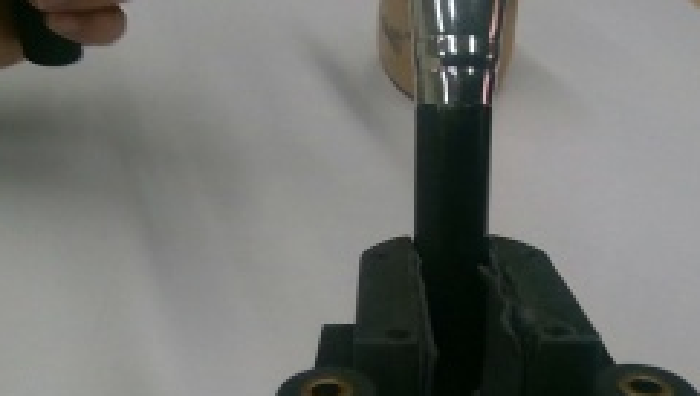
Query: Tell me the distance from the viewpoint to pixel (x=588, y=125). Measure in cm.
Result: Pixel (x=588, y=125) sits about 34.7 cm away.
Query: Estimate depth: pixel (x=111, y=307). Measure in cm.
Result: It's 25.6 cm away.
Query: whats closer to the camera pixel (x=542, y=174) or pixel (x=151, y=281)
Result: Pixel (x=151, y=281) is closest.
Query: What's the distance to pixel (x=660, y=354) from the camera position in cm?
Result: Somewhere near 23.0 cm.
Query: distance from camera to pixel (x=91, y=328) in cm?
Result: That's 24.9 cm.
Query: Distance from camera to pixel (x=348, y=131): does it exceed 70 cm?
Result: no
